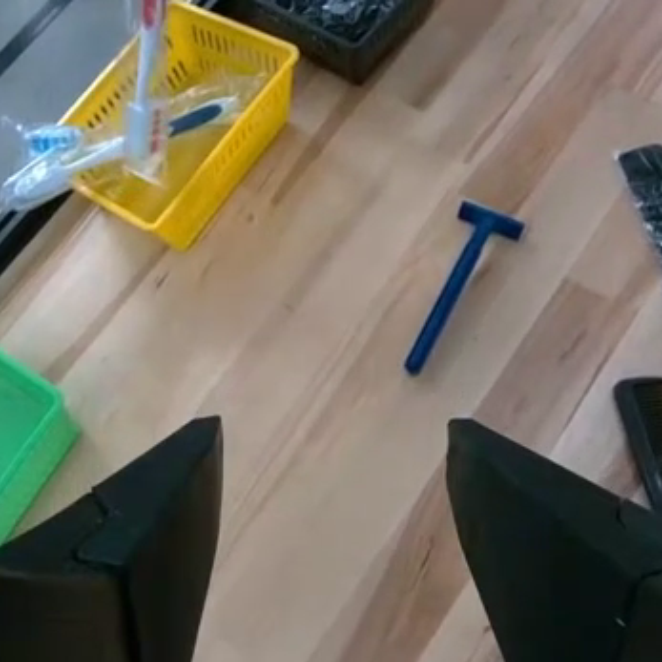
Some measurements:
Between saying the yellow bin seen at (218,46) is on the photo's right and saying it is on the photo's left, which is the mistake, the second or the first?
the first
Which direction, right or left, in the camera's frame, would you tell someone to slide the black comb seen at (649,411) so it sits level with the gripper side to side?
left
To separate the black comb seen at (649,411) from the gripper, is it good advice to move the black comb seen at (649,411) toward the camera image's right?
yes
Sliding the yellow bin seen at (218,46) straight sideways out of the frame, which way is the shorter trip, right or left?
left
